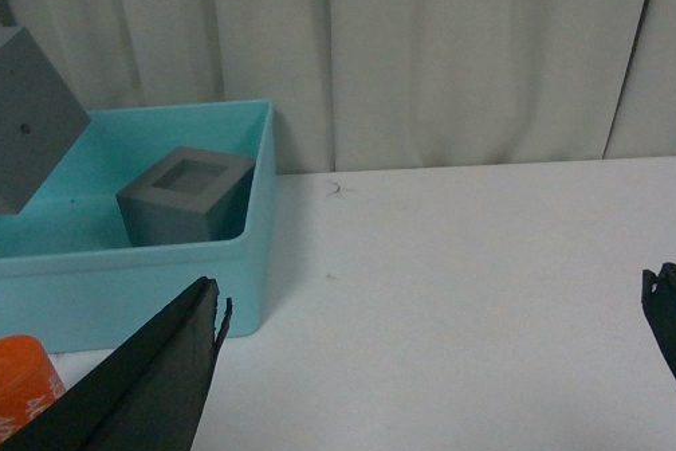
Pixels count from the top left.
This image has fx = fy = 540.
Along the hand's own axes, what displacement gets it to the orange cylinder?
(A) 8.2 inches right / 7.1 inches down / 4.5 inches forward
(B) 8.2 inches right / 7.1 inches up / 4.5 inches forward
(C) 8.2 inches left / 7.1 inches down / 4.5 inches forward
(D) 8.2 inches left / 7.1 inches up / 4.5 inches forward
C
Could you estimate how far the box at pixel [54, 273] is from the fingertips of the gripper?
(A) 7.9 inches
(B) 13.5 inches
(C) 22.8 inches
B
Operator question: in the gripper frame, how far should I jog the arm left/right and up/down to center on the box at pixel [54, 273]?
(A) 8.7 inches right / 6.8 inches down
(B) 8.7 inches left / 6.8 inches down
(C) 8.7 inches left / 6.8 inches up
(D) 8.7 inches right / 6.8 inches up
B
